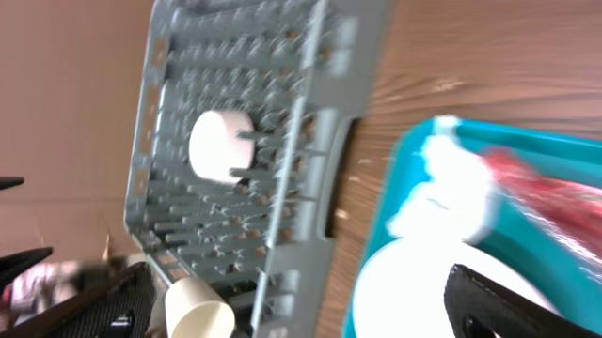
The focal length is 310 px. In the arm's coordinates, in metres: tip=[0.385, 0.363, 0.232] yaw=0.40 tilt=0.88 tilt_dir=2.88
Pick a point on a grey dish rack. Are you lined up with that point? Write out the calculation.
Grey dish rack: pixel (273, 59)
Going straight down, the gripper lands at: (479, 223)
Offset right in the image ~ -0.282 m
Offset up in the image ~ 0.228 m
Image right, in the arm's axes = (cos(yaw), sin(yaw)) = (cos(0.40), sin(0.40)) = (0.921, 0.389)
Image up, in the arm's axes = (-sin(yaw), cos(yaw)) = (-0.389, 0.921)
Move = offset right * image right + offset up * image up = -0.282 * (0.921, 0.389) + 0.228 * (-0.389, 0.921) = (-0.348, 0.100) m
Goal = tip + move = (0.385, 0.363) + (-0.348, 0.100) = (0.037, 0.463) m
Length of the move = sqrt((-0.348)**2 + 0.100**2) = 0.362 m
Lined up (within 0.02 m)? 0.362 >= 0.02, so no
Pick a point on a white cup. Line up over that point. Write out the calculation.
White cup: pixel (199, 314)
Going straight down, the gripper lands at: (479, 223)
Offset right in the image ~ -0.278 m
Offset up in the image ~ -0.126 m
Image right, in the arm's axes = (cos(yaw), sin(yaw)) = (cos(0.40), sin(0.40)) = (0.921, 0.389)
Image up, in the arm's axes = (-sin(yaw), cos(yaw)) = (-0.389, 0.921)
Move = offset right * image right + offset up * image up = -0.278 * (0.921, 0.389) + (-0.126) * (-0.389, 0.921) = (-0.207, -0.224) m
Goal = tip + move = (0.385, 0.363) + (-0.207, -0.224) = (0.178, 0.139) m
Length of the move = sqrt((-0.207)**2 + (-0.224)**2) = 0.305 m
Lined up already (within 0.02 m)? 0.305 >= 0.02, so no
